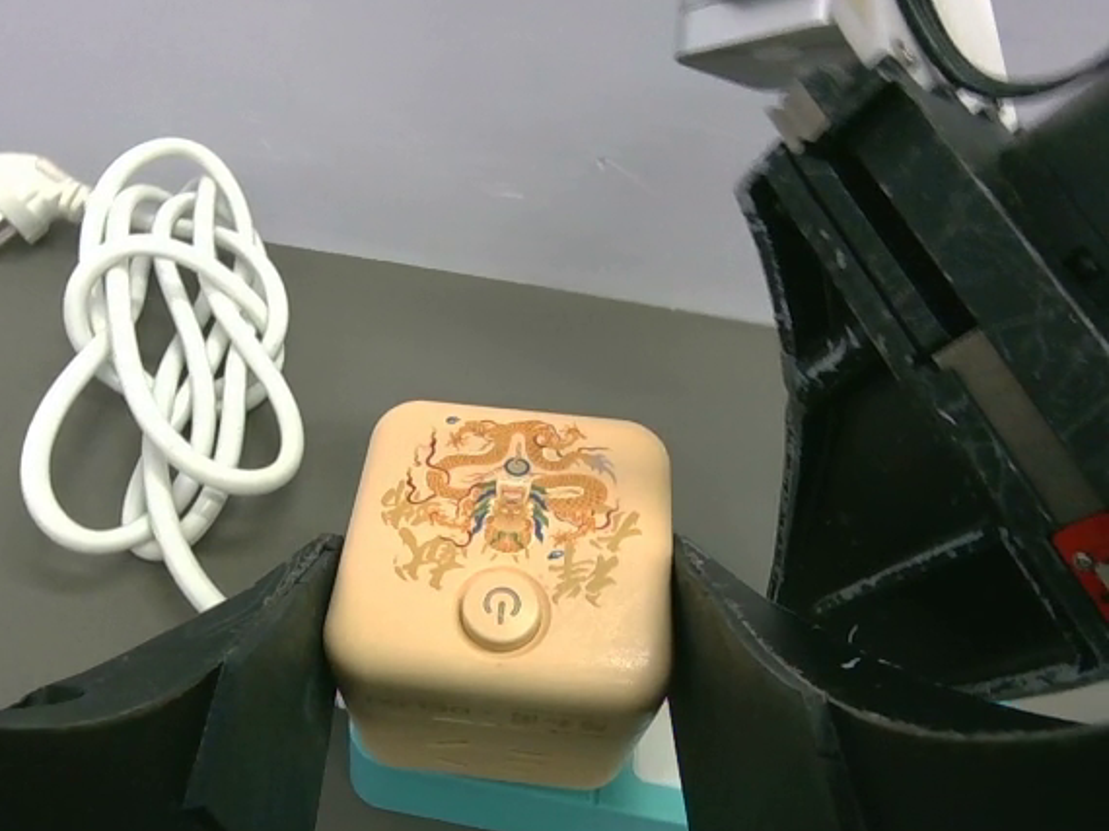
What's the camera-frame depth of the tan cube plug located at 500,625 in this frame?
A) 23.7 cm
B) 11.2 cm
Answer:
B)
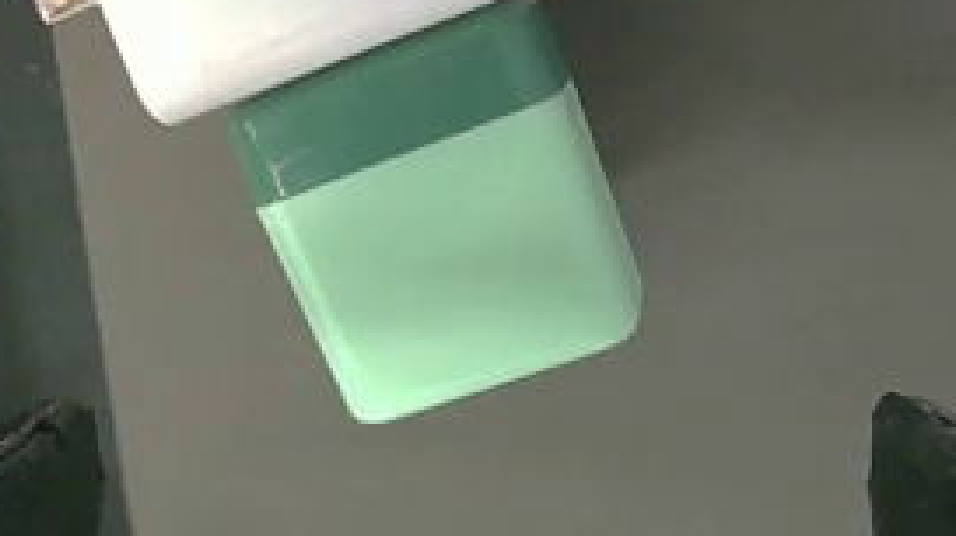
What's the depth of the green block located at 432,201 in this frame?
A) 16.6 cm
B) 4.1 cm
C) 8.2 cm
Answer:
A)
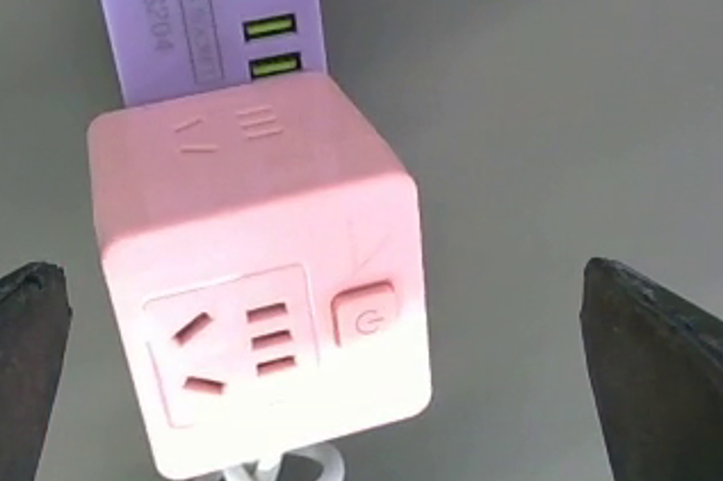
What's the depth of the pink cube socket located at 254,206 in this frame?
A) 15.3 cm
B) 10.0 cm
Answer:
A)
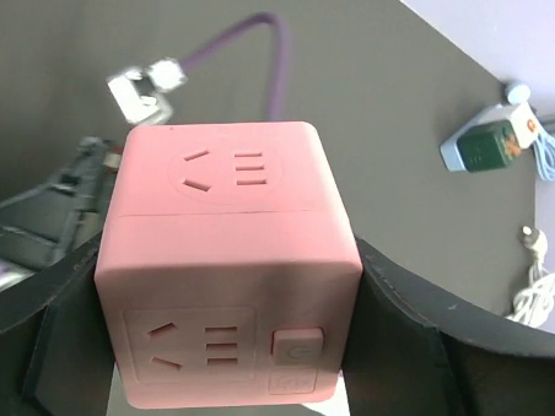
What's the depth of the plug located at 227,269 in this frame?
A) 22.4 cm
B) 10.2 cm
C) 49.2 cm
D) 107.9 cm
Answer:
B)
